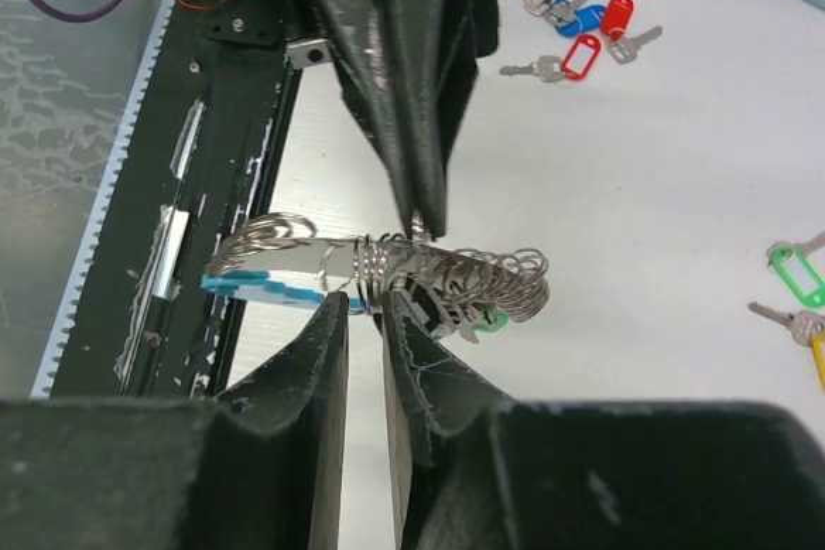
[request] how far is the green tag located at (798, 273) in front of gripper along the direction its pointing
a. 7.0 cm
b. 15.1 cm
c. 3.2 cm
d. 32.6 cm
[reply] b
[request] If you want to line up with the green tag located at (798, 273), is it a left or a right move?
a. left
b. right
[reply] b
